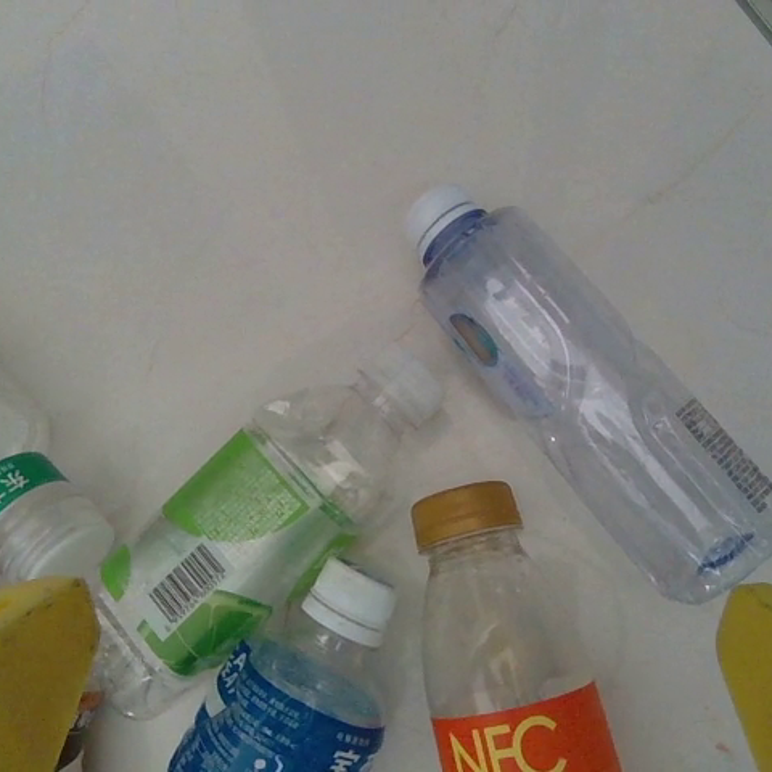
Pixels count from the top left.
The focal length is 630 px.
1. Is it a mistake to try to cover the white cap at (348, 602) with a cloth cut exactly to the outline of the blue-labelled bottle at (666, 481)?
no
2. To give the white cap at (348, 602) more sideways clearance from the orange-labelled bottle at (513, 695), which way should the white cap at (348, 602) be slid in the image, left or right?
left
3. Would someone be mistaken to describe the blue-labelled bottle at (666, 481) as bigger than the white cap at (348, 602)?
no
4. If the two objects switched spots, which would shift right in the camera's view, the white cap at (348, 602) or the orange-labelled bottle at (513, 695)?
the white cap
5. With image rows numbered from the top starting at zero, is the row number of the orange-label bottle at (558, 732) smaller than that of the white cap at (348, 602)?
no
